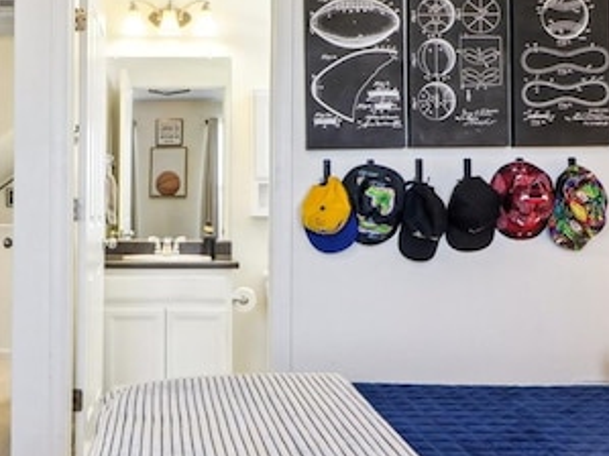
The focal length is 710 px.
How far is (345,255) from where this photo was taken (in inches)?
106

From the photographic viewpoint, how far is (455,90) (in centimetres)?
271

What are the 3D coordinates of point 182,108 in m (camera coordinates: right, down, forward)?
(-0.68, -0.66, 3.85)

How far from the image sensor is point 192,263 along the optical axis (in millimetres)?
3460

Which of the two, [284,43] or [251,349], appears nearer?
[284,43]

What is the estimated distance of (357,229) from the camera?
8.76 ft

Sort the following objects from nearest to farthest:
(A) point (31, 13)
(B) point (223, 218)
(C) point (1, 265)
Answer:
(A) point (31, 13) → (B) point (223, 218) → (C) point (1, 265)

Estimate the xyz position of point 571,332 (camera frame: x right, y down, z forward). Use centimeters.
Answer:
(95, 38, 282)

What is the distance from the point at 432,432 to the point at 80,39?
6.58 feet

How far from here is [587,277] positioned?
2.82 meters

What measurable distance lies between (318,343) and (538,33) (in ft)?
4.52

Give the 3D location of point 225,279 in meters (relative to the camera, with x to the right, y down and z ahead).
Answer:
(-0.39, 0.25, 3.47)

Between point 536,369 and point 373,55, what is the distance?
130cm

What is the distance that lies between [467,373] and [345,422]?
1487 mm

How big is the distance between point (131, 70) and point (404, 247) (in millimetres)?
1932

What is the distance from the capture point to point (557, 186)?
109 inches

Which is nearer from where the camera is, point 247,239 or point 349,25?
point 349,25

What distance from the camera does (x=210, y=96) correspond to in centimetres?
386

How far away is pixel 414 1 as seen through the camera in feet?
8.81

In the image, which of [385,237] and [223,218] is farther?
[223,218]

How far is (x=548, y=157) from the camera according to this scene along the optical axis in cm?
277

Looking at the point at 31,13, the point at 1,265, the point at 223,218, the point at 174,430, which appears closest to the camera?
the point at 174,430

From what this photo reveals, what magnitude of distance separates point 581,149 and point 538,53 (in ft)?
1.25
